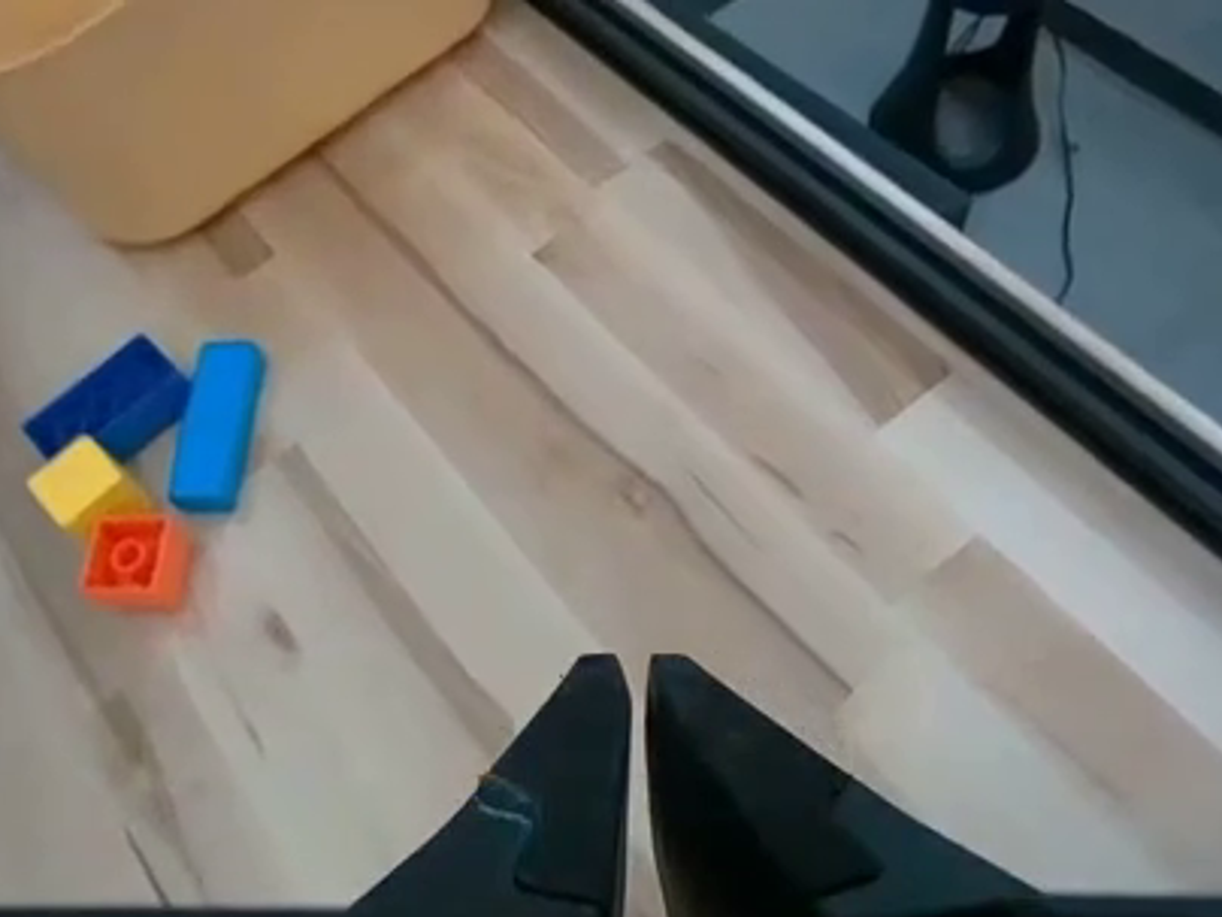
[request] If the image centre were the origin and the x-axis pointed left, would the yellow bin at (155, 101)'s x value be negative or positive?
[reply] Positive
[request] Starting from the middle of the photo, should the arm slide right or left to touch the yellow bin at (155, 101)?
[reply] Left
